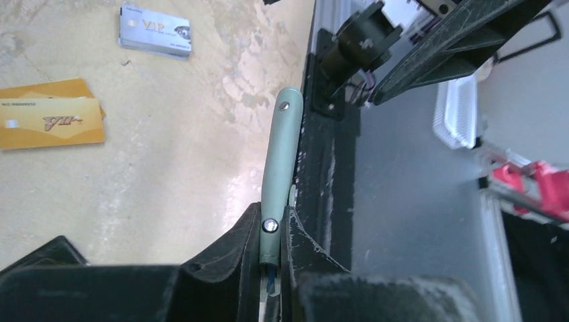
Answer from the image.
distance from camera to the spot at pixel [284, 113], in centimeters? 16.0
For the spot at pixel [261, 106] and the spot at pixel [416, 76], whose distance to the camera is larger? spot at pixel [261, 106]
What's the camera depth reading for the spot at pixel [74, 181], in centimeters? 30.3
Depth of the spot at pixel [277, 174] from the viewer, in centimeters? 13.6
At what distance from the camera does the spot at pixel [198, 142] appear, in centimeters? 38.6
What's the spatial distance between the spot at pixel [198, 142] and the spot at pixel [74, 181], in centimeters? 14.3
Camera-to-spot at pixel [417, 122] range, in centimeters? 65.7
